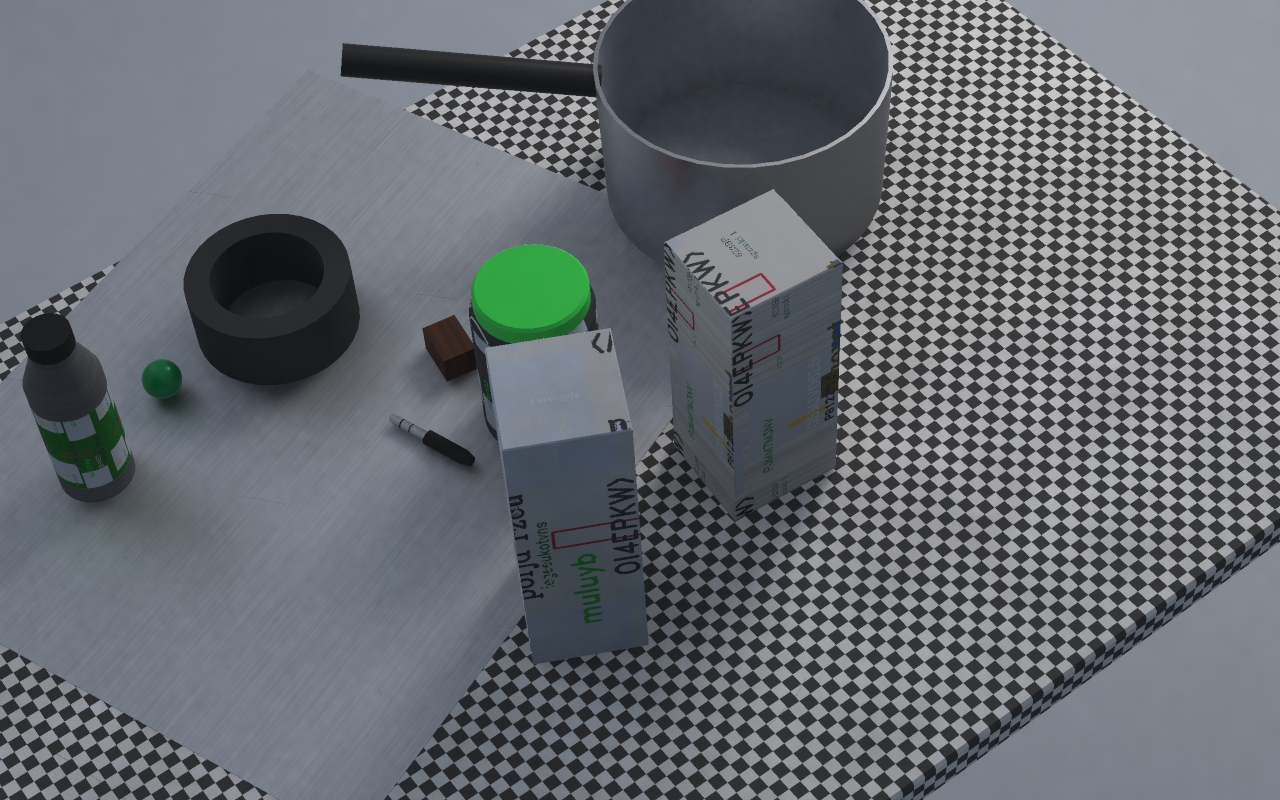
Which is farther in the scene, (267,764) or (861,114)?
(861,114)

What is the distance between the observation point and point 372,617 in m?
1.441

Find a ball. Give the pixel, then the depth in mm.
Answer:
[161, 378], 1537 mm

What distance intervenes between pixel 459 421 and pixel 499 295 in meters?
0.131

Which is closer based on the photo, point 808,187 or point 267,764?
point 267,764

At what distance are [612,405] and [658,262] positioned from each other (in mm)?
362

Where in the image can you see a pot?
(711, 108)

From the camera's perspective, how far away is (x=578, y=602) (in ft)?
4.498

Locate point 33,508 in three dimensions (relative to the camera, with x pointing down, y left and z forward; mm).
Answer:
(69, 387, 1504)

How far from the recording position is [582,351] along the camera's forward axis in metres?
1.290

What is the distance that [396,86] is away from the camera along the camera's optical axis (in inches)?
105.89

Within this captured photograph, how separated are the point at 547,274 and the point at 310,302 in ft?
0.614

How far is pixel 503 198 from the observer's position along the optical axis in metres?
1.658

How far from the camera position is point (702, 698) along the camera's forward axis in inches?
54.93

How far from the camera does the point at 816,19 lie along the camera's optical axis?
164.6 cm

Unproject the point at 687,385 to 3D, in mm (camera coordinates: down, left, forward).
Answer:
(-9, -29, 1438)

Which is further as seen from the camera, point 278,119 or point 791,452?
point 278,119

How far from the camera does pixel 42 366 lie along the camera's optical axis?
141.7 cm

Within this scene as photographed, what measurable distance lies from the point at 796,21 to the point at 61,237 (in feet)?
3.849
